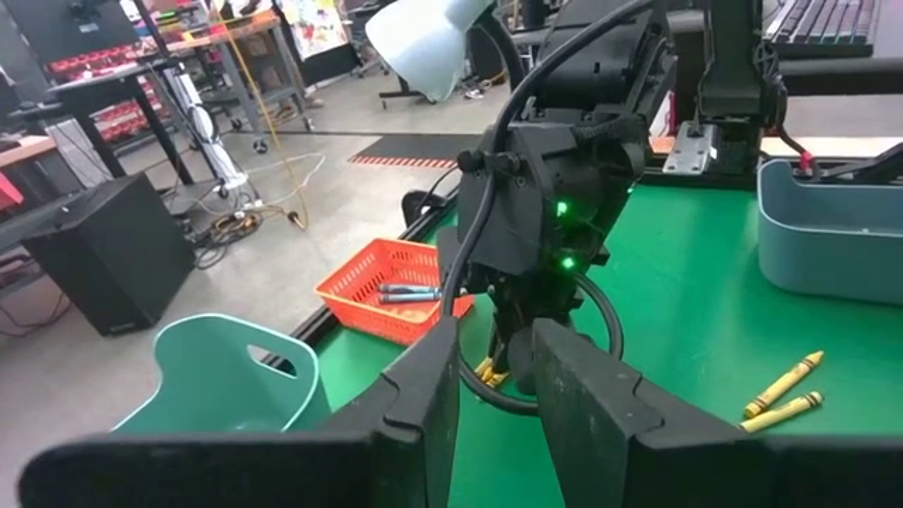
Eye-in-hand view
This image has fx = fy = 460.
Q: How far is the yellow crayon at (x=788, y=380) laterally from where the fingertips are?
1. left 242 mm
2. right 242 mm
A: 2
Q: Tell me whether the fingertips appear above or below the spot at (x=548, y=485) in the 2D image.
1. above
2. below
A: 1
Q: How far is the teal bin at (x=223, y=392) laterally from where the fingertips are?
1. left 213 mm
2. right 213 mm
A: 1
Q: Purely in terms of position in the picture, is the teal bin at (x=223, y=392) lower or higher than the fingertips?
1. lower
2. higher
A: 1
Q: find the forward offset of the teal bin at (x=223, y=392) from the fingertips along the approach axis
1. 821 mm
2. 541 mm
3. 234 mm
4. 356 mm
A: 3
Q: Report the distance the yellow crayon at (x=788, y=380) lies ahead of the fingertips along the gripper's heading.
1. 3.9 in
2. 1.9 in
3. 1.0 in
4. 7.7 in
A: 4
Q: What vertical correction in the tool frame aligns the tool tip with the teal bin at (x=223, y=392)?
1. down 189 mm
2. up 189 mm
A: 1
